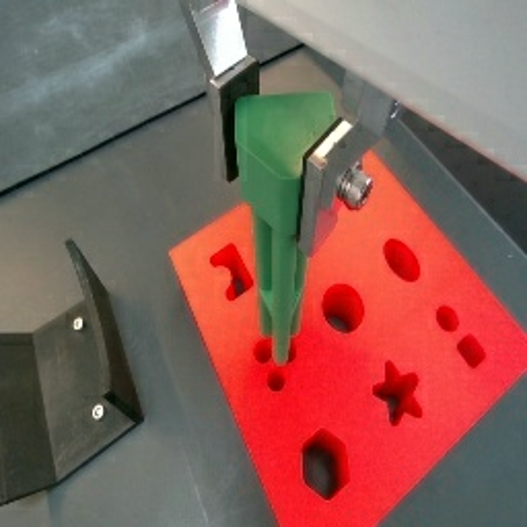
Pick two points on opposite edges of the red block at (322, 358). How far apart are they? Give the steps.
Real size ≈ 23.3 cm
Opposite edges: (227, 398), (487, 290)
Size in the image = √((487 − 227)² + (398 − 290)²) = 282 px
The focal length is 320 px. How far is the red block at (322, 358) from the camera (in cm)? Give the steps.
Distance from the camera = focal length × real size ÷ size in the image = 320 × 23.3 ÷ 282 = 26.4 cm
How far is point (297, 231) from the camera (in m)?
0.136
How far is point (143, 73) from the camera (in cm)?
44.0
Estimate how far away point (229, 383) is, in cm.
25.1
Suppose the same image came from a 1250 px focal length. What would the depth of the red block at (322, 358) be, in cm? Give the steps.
Distance from the camera = focal length × real size ÷ size in the image = 1250 × 23.3 ÷ 282 = 103.3 cm
